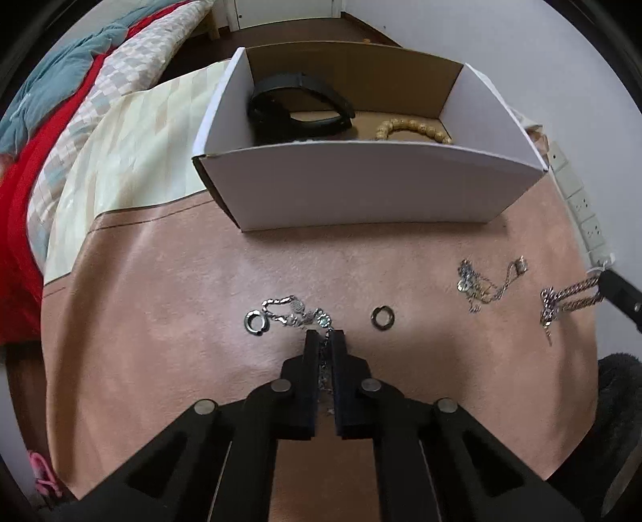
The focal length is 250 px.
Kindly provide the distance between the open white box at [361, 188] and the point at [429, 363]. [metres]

0.102

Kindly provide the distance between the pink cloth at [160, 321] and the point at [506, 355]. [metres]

0.226

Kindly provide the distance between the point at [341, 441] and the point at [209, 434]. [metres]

0.085

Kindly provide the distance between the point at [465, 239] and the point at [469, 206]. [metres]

0.028

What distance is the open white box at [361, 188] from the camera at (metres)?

0.110

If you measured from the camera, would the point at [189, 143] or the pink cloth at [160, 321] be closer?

pink cloth at [160, 321]

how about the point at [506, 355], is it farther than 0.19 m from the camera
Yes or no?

no

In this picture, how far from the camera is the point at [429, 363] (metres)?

0.125

